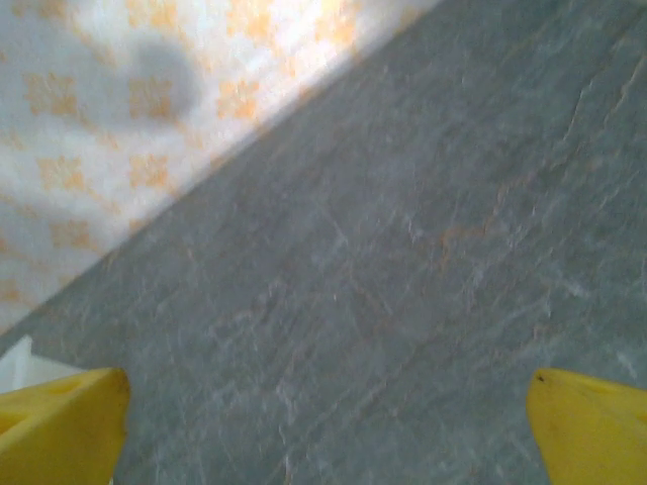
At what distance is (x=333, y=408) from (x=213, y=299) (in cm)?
16.2

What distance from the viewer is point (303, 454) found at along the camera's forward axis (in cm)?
23.8

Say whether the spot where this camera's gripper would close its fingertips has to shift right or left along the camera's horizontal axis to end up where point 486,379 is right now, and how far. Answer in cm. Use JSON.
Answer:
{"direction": "right", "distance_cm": 8.4}

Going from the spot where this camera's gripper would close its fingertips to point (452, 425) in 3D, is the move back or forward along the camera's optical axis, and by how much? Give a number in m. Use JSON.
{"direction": "forward", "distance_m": 0.111}

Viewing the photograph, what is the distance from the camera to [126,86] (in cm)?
41.4

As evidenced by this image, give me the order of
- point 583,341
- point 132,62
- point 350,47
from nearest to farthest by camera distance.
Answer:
point 583,341, point 132,62, point 350,47

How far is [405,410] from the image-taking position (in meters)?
0.22

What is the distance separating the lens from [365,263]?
0.29 metres

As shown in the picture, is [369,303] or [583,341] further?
[369,303]

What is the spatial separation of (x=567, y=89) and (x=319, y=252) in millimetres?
214

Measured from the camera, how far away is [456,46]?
365 millimetres

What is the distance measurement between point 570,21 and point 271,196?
29.0 cm

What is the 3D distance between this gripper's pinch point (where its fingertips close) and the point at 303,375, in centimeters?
18.3

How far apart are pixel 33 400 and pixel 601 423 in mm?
104

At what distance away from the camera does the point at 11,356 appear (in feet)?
1.08

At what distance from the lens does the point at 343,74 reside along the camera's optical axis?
0.44 meters

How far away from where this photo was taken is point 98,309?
450 millimetres

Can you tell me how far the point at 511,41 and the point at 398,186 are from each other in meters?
0.16

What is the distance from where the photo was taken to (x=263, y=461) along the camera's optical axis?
24.9cm

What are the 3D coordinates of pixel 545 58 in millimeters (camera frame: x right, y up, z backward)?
(168, 140, -302)

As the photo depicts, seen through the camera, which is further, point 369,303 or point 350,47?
point 350,47

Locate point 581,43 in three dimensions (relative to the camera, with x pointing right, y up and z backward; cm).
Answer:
(18.9, 14.5, -29.1)

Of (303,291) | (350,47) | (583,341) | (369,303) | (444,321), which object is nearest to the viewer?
(583,341)

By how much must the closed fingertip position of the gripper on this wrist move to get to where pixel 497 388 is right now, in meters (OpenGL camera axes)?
(0.087, -0.042, -0.109)

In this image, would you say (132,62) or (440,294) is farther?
(132,62)

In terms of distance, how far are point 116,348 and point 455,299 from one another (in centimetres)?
33.6

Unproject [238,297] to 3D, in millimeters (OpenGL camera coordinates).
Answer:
(-77, -50, -339)
